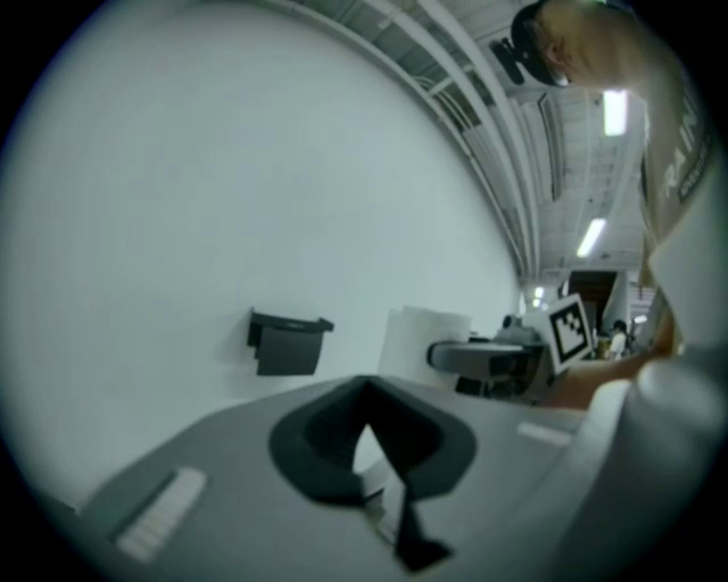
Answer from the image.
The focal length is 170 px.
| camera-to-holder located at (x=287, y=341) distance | 31.6 centimeters |
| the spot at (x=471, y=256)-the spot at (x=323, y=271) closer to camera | The spot at (x=323, y=271) |
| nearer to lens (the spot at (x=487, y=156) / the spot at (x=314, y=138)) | The spot at (x=314, y=138) |
